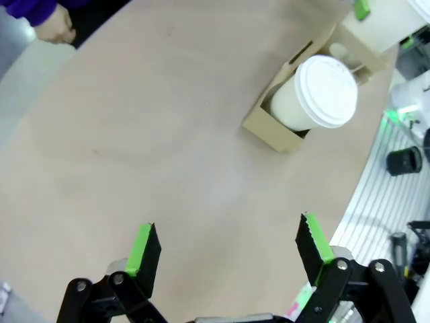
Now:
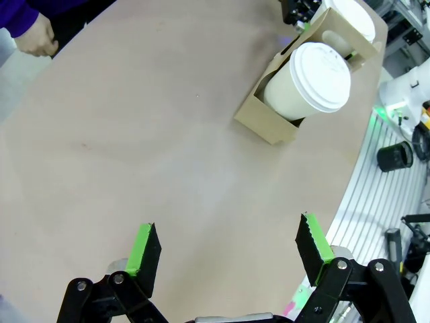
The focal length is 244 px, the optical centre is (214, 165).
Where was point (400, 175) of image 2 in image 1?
[409, 180]
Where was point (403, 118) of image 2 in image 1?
[414, 122]
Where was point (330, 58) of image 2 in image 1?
[337, 72]
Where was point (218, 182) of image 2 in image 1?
[225, 188]
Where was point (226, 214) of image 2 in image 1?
[231, 219]
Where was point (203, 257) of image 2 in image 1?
[208, 259]
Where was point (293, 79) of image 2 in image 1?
[297, 94]
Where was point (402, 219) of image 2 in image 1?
[408, 224]
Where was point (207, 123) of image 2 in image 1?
[216, 130]
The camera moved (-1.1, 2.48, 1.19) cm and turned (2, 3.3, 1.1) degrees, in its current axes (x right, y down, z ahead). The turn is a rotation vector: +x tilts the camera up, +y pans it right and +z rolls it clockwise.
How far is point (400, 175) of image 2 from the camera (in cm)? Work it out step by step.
In image 1: (409, 180)
Lens distortion: too large to triangulate
Depth by eye ≈ 67.7 cm
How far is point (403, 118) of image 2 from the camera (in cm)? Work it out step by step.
In image 1: (414, 122)
Lens distortion: too large to triangulate
Depth by eye ≈ 66.7 cm
